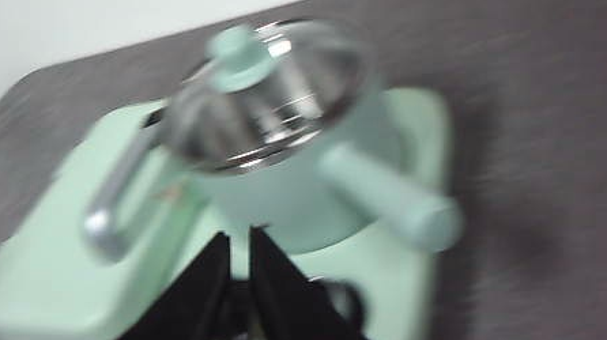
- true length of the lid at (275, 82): 14.6 cm
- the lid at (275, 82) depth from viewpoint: 42.5 cm
